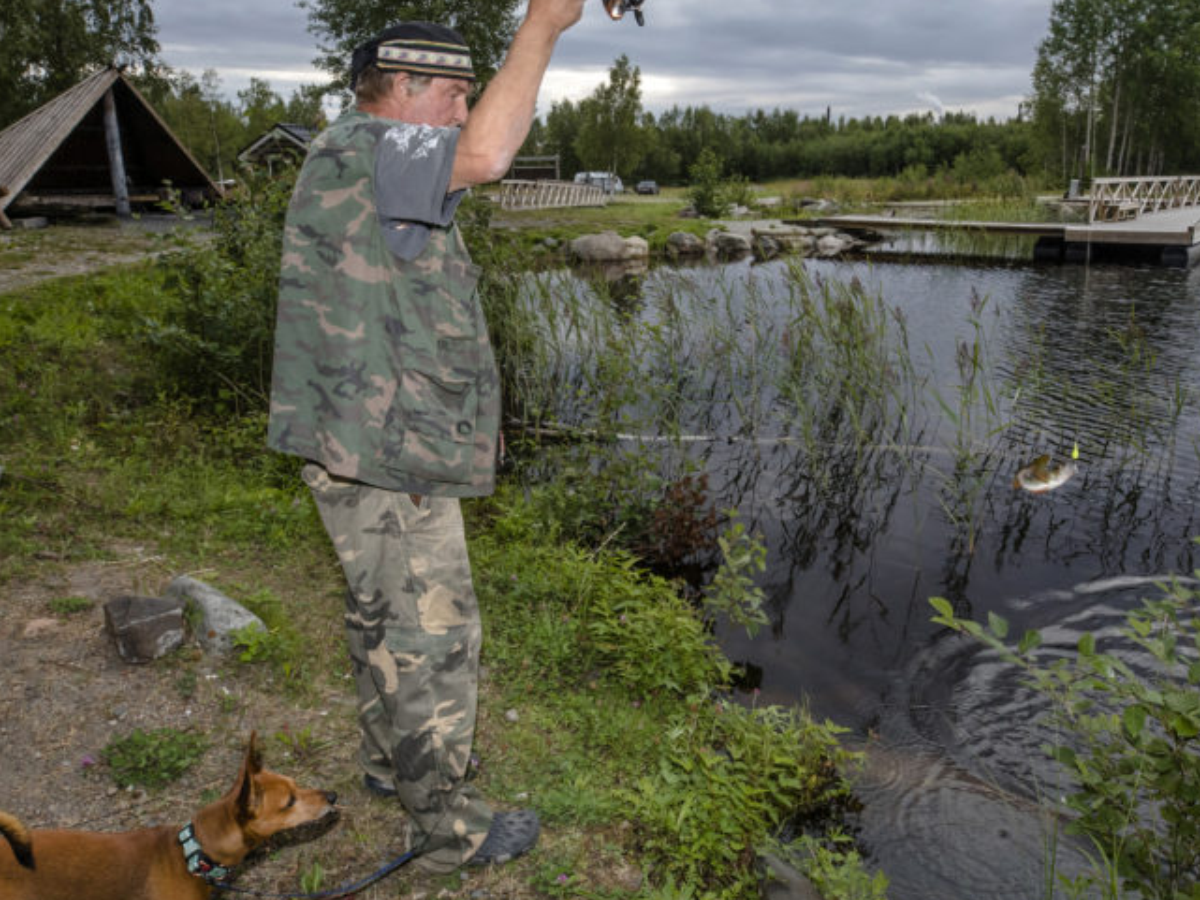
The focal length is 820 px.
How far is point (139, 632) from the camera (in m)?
3.758
